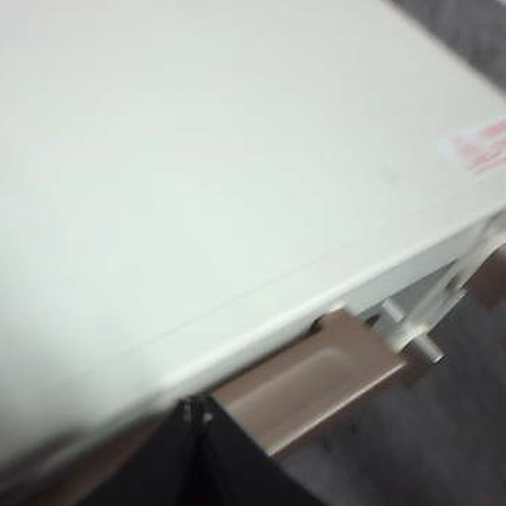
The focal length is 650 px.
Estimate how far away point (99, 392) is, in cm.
15.5
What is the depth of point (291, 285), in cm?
19.1
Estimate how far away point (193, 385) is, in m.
0.173
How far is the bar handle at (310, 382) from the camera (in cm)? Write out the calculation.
Actual size ≈ 2.3 cm
Endpoints: (288, 349), (333, 416)
Apparent size = sqrt((333 - 288)^2 + (416 - 349)^2) = 81 px
Depth = focal length * actual size / apparent size = 650 * 2.3 / 81 = 18.5 cm
